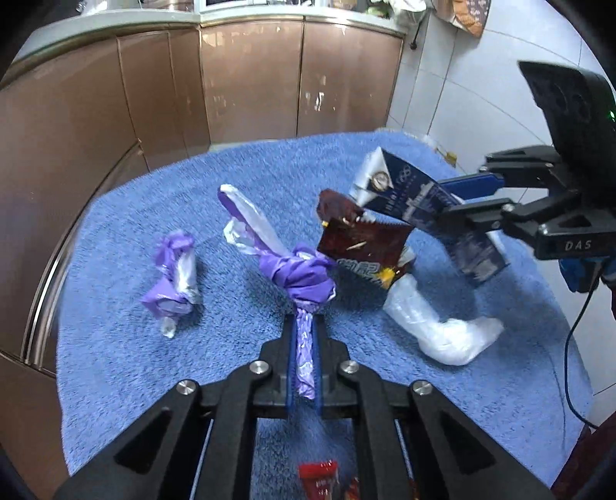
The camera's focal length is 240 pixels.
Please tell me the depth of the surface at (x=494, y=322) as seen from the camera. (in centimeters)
The surface at (x=494, y=322) sits about 14.1 centimeters away.
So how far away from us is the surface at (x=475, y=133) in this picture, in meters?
0.588 meters from the camera.
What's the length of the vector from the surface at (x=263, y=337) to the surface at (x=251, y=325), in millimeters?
About 13 millimeters, straight-line.
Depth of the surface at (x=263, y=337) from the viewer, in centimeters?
15.9 centimeters.
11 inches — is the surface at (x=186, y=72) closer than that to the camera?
No.
